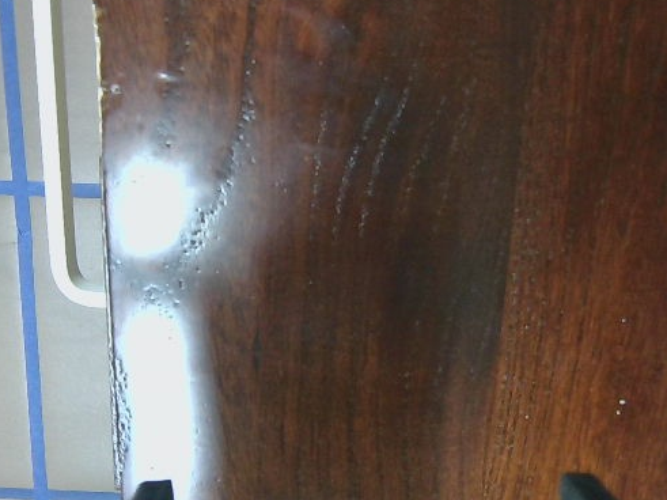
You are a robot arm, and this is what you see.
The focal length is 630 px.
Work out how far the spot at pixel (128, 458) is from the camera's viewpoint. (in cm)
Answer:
24.4 centimeters or so.
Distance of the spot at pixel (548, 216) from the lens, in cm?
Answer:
Somewhere near 22.8 centimeters.
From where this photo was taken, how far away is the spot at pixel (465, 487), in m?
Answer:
About 0.250 meters.
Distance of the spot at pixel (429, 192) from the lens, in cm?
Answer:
The camera is 22.4 centimeters from the spot at pixel (429, 192).
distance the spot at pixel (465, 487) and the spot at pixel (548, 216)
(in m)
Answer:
Around 0.111 meters.
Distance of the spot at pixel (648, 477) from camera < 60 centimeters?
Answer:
Yes.
